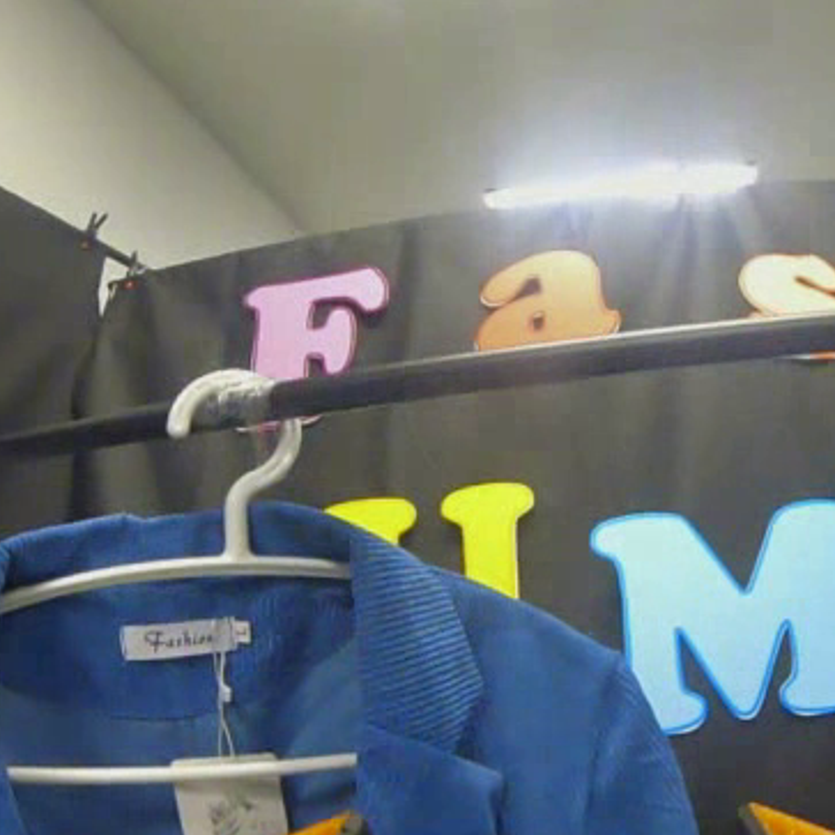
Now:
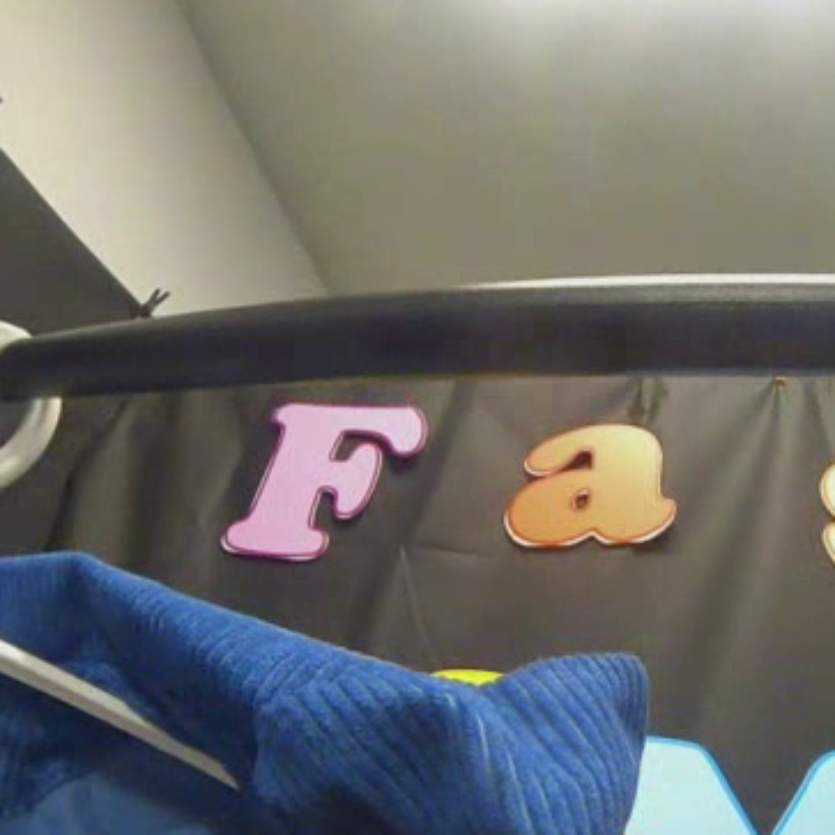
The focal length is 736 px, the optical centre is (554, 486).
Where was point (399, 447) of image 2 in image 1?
[366, 305]
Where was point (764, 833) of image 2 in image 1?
[744, 583]
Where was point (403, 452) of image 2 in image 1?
[372, 308]
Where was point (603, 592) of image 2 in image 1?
[573, 396]
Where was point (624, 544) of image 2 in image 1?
[580, 353]
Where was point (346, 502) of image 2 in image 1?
[333, 362]
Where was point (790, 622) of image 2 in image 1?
[731, 399]
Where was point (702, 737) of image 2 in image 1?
[678, 506]
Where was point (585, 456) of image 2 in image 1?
[532, 283]
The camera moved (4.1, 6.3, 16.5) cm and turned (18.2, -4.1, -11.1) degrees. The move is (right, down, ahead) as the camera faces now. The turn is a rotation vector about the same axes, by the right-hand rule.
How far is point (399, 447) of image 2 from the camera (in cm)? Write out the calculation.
In image 1: (366, 305)
Lens distortion: too large to triangulate
Estimated depth ≈ 108.2 cm
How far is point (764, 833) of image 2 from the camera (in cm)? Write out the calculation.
In image 1: (744, 583)
Lens distortion: too large to triangulate
Estimated depth ≈ 62.0 cm
